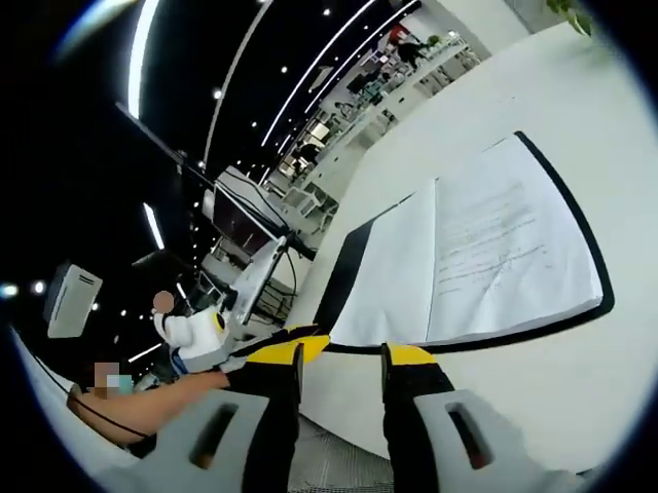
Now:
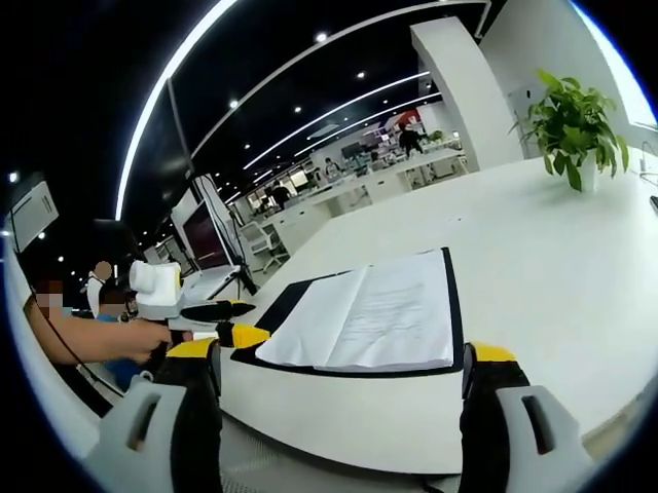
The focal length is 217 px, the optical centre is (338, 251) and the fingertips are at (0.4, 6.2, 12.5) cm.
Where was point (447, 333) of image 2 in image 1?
[584, 249]
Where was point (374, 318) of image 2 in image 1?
[476, 249]
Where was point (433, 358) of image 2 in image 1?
[582, 298]
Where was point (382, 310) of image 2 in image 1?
[482, 234]
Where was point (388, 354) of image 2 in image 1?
[517, 305]
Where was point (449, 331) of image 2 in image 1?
[585, 245]
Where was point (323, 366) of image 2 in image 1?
[422, 341]
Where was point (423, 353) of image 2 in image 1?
[566, 292]
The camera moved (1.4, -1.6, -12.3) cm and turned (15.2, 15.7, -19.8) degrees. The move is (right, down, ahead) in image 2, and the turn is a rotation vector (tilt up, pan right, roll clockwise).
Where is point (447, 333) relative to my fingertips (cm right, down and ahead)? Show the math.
Same point in image 1: (584, 249)
Lens distortion: too large to triangulate
Depth by eye ≈ 24.9 cm
Right of the camera ≈ 14.6 cm
Down from the camera ≈ 11.0 cm
Offset = (right, down, depth) - fingertips = (14.6, 11.0, 24.9) - (0.4, 6.2, 12.5) = (14.2, 4.8, 12.4) cm
Is that point where the fingertips would close? no
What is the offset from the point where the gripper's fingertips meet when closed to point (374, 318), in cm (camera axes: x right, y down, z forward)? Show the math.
Same point in image 1: (476, 249)
Lens distortion: large, but it mostly cancels out here
Corrected for the turn = (476, 249) rotated by (-15.2, -15.7, 19.8) degrees = (393, 339)
Shift in y = 339 - 318 = 21 px
Pixels from centre = 339 - 251 = 88 px
Depth = (focal length · move down - pixels from centre · move ahead) / shift = (217 · (-1.6) - 88 · (-12.3)) / 21 = (-347.2 - (-1082.4)) / 21 = 735.2 / 21 = 35.0 cm
Right of the camera ≈ 6.2 cm
Down from the camera ≈ 11.4 cm
Offset = (right, down, depth) - fingertips = (6.2, 11.4, 35.0) - (0.4, 6.2, 12.5) = (5.8, 5.2, 22.5) cm
Is that point where the fingertips would close? no
